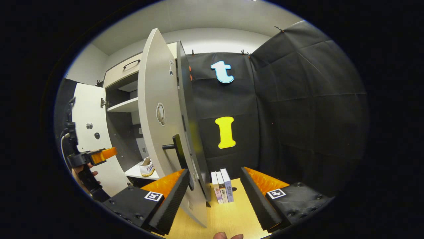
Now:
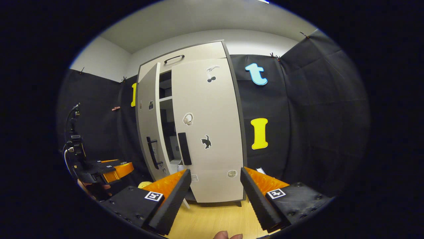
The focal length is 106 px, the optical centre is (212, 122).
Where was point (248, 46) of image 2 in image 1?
[218, 44]
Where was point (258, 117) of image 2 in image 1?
[223, 115]
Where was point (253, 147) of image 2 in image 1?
[219, 146]
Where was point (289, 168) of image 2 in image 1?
[262, 167]
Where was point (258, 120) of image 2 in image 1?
[223, 119]
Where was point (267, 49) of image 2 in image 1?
[238, 46]
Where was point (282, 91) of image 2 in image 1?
[250, 88]
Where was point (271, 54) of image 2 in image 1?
[242, 51]
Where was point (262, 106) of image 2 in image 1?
[228, 104]
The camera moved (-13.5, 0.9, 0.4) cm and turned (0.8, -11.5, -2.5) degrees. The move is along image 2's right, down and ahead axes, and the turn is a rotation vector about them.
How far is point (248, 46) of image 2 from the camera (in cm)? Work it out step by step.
In image 1: (218, 44)
Lens distortion: too large to triangulate
Depth by eye ≈ 94.9 cm
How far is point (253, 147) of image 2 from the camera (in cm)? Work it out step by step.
In image 1: (219, 146)
Lens distortion: too large to triangulate
Depth by eye ≈ 93.0 cm
